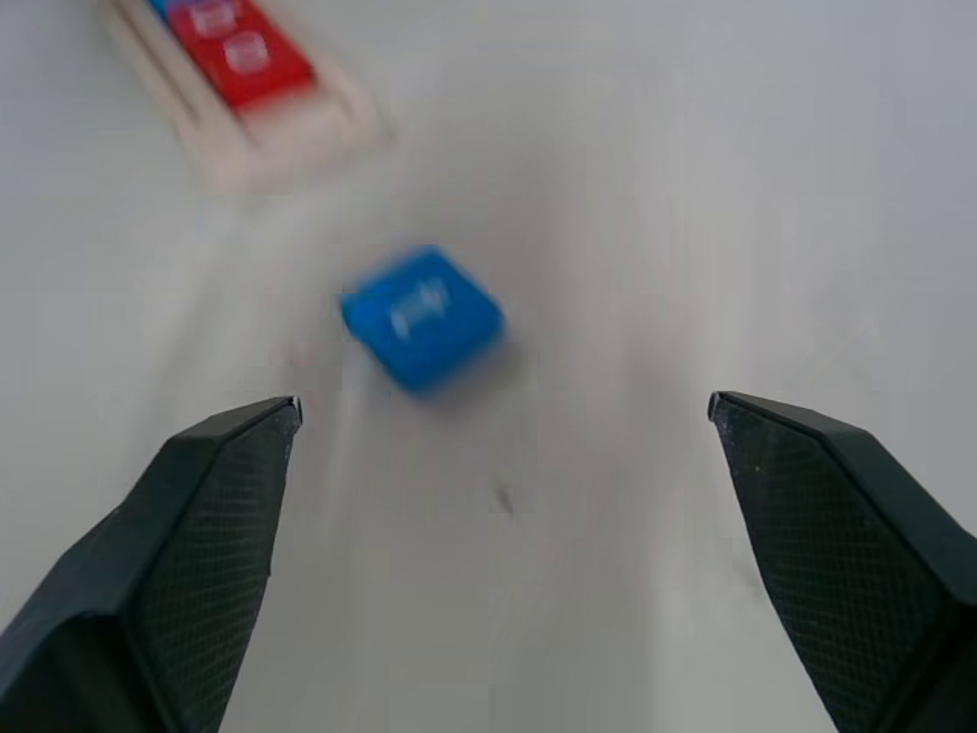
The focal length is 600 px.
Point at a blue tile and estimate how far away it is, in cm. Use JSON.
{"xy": [419, 313], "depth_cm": 16.0}
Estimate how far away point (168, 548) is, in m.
0.059
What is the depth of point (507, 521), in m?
0.148
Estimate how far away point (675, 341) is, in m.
0.174
